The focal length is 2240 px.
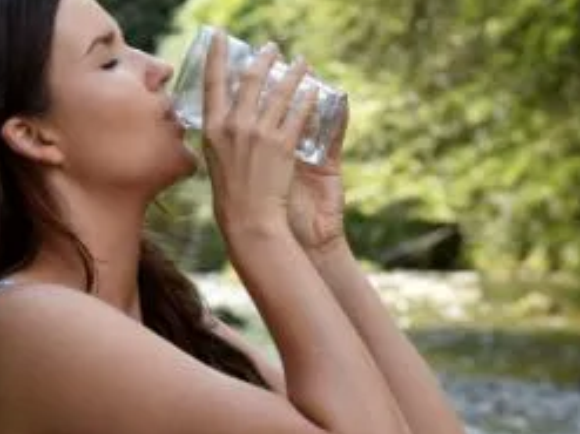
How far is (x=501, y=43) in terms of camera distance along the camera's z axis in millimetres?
19624

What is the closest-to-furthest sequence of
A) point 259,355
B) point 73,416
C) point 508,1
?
point 73,416 → point 259,355 → point 508,1

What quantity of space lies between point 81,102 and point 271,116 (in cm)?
18

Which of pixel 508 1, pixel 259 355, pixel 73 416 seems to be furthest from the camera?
pixel 508 1

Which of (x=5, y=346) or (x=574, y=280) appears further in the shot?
(x=574, y=280)

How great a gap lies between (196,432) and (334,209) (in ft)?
1.23

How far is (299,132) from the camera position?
81.7 inches

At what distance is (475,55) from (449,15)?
43 cm

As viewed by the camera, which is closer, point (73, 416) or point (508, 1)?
point (73, 416)

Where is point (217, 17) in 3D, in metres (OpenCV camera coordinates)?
(-0.80, -2.18, 24.54)

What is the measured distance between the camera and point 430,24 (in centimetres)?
1982

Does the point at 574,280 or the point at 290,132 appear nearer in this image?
the point at 290,132

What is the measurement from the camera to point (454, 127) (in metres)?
20.9

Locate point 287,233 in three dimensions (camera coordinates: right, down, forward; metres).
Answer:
(0.00, 0.02, 2.08)

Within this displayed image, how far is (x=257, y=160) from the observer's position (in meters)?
2.06

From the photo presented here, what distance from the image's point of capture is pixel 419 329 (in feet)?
52.7

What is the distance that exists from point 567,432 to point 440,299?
329 inches

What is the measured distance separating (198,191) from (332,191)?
69.1 ft

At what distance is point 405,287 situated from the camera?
68.1 feet

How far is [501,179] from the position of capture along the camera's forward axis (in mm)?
21116

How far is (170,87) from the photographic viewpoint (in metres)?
2.12

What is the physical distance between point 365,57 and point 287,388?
1820 cm

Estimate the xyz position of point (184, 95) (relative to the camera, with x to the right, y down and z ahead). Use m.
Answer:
(-0.10, -0.11, 2.10)
